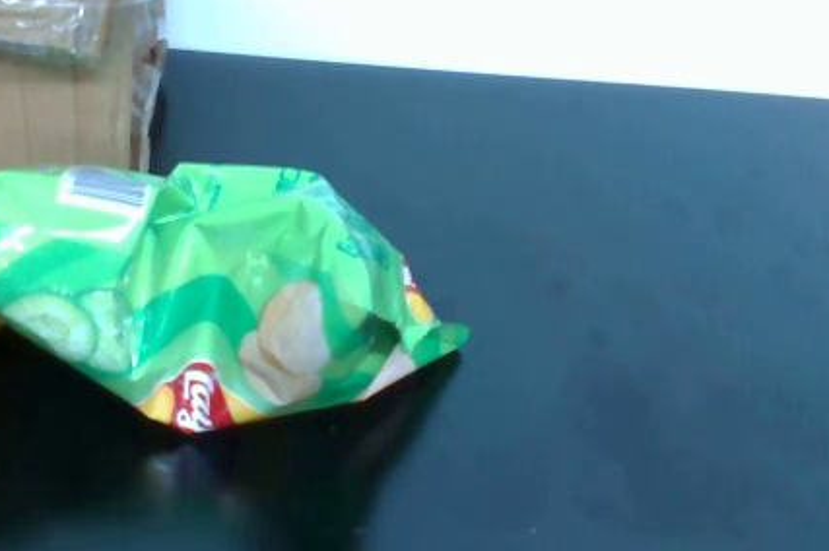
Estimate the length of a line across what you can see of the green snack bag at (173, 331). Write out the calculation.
Actual span ~ 8.6 cm
Endpoints: (171, 173), (175, 427)
Span in pixels = sqrt((175 - 171)**2 + (427 - 173)**2) = 254 px
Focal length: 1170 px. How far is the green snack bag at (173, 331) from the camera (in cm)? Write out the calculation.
Distance from the camera = focal length * actual span / span in pixels = 1170 * 8.6 / 254 = 39.6 cm
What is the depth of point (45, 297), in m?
0.366
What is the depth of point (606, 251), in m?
0.505
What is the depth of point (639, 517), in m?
0.392
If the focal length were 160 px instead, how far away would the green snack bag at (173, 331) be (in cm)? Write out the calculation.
Distance from the camera = focal length * actual span / span in pixels = 160 * 8.6 / 254 = 5.4 cm
